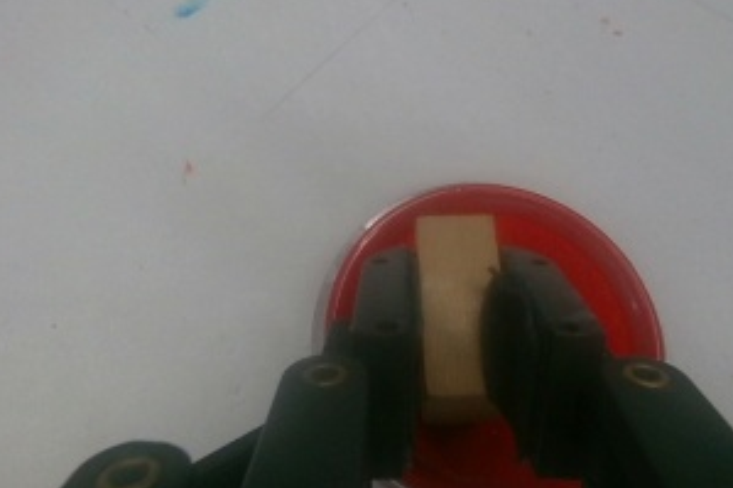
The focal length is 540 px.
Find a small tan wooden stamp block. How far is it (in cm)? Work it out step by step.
Position in the image: (457, 320)
Edges: (455, 217), (464, 423)
Size in the image = √((464 - 455)² + (423 - 217)²) = 206 px
True size ≈ 3.6 cm
Distance = focal length · true size / size in the image = 540 · 3.6 / 206 = 9.4 cm
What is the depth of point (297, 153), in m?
0.15
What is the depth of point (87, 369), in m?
0.12
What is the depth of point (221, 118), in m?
0.15
